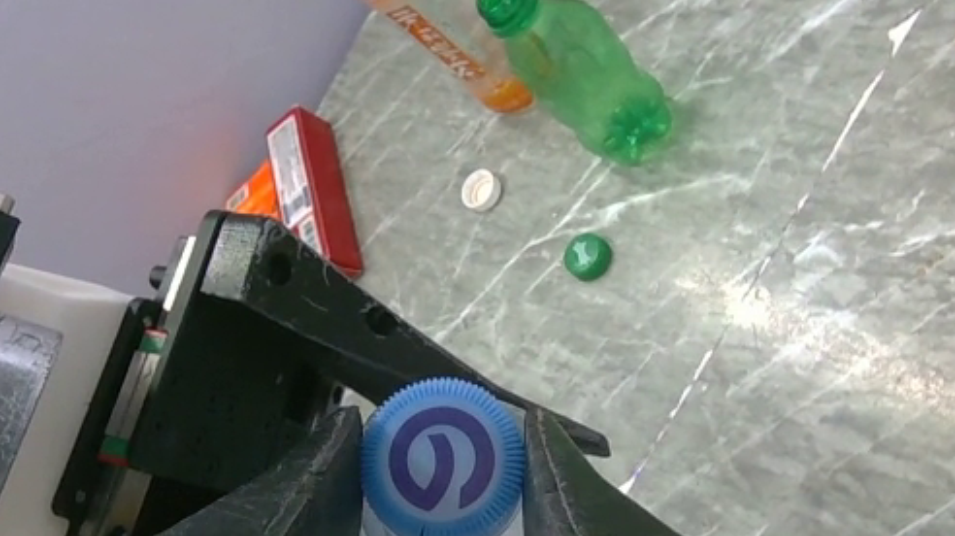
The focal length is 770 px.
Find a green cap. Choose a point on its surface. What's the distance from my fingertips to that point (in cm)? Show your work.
Where the fingertips would meet: at (440, 428), depth ≈ 14.9 cm
Green cap: at (591, 255), depth ≈ 49.4 cm
Forward = object depth - fingertip depth = 49.4 - 14.9 = 34.5 cm
Right of the fingertips ≈ 8.5 cm
Down from the fingertips ≈ -6.9 cm
Distance = √(forward² + right² + down²) = √(34.5² + 8.5² + (-6.9)²) = 36.2 cm
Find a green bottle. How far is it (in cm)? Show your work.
Location: (567, 55)
Edge pixels: (536, 98), (613, 29)
Size in pixels = √((613 - 536)² + (98 - 29)²) = 103 px
Real size ≈ 5.8 cm
Distance = focal length × real size / size in pixels = 770 × 5.8 / 103 = 43.4 cm
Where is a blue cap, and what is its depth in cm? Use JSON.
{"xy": [443, 445], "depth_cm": 13.7}
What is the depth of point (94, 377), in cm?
16.3
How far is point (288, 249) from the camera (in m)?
0.17
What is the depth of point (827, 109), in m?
0.43
